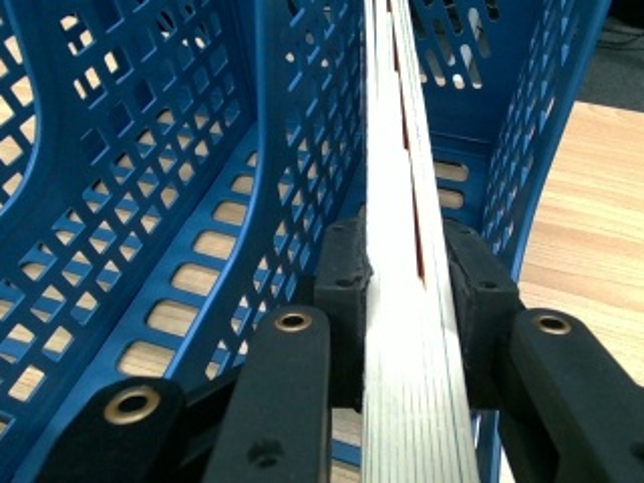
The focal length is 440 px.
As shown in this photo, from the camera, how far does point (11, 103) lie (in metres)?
0.24

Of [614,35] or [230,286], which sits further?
[614,35]

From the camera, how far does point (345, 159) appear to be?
0.817 feet

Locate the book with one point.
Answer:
(399, 121)

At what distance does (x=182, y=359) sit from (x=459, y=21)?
20.8 cm

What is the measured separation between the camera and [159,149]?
22.2cm

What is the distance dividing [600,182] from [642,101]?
4.452 feet

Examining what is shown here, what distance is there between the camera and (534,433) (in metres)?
0.06

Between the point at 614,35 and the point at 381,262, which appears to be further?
the point at 614,35

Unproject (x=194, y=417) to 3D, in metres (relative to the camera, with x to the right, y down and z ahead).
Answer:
(-0.019, 0.026, 0.066)

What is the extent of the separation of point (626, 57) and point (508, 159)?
1.69 m

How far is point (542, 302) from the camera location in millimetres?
214

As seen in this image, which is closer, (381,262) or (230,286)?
(381,262)

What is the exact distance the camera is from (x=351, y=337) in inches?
3.10

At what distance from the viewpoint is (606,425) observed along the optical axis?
0.05 m

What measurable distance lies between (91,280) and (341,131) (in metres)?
0.13

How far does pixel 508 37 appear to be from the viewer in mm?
212

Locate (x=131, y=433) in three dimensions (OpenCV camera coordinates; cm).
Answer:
(-2.3, 2.4, 5.6)
